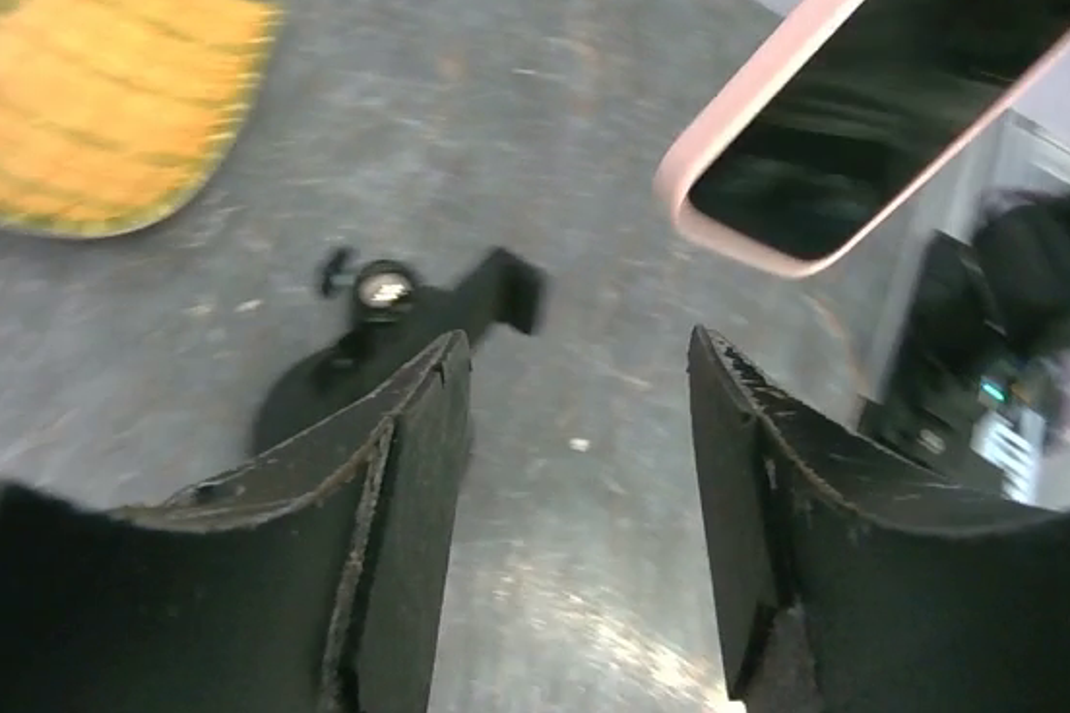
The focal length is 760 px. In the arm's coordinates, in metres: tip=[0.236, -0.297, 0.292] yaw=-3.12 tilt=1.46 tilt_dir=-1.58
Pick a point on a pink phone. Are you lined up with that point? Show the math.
Pink phone: at (915, 43)
Spot straight below the gripper: (453, 592)
Error right in the image ≈ 0.067 m
Error up in the image ≈ 0.065 m
Image right, in the arm's axes = (cos(yaw), sin(yaw)) = (cos(-3.12), sin(-3.12)) = (-1.000, -0.022)
Image up, in the arm's axes = (-sin(yaw), cos(yaw)) = (0.022, -1.000)
Move = error right × image right + error up × image up = 0.067 × (-1.000, -0.022) + 0.065 × (0.022, -1.000) = (-0.066, -0.066) m
New position = tip + move = (0.236, -0.297) + (-0.066, -0.066) = (0.170, -0.363) m
Length of the move = √((-0.066)² + (-0.066)²) = 0.093 m
Lined up (within 0.02 m)? 0.093 ≥ 0.02, so no
